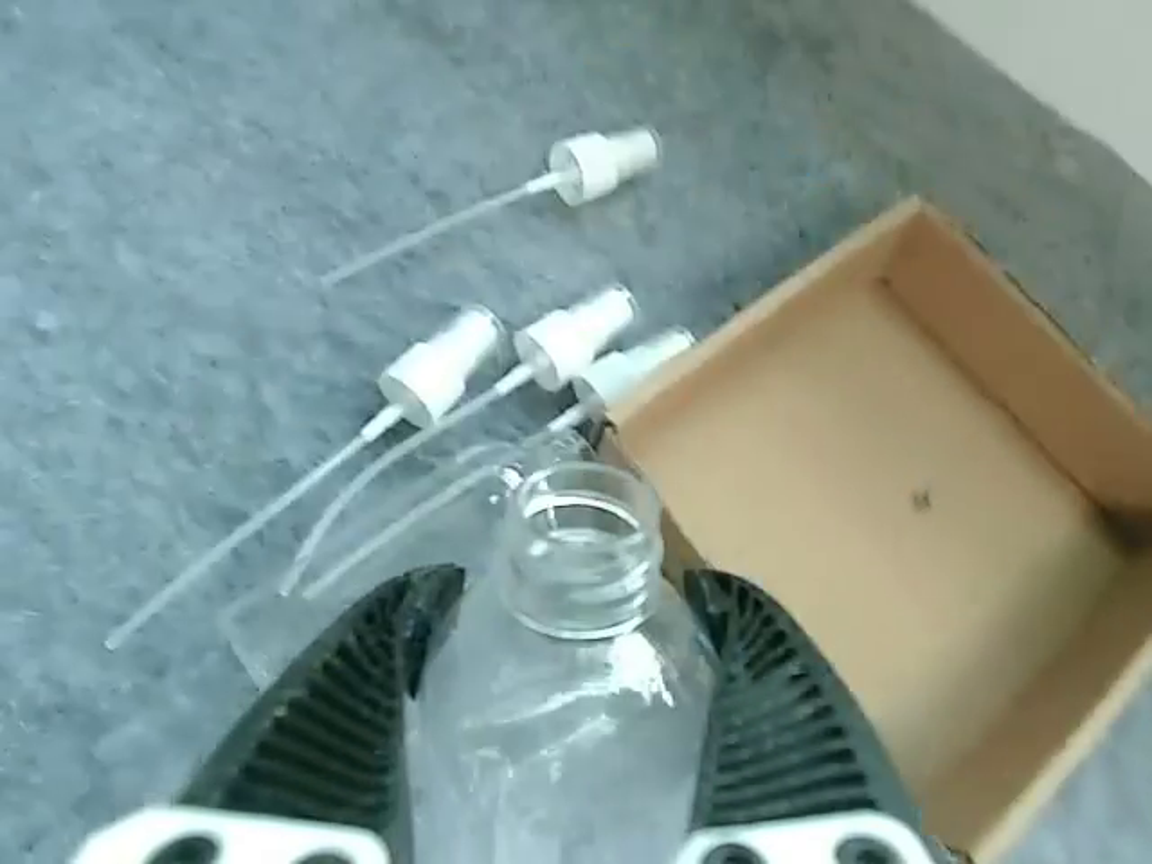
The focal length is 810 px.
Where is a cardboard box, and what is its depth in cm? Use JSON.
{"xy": [900, 488], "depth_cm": 28.7}
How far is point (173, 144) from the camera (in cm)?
28.8
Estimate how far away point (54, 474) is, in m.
0.24
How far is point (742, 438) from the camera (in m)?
0.28
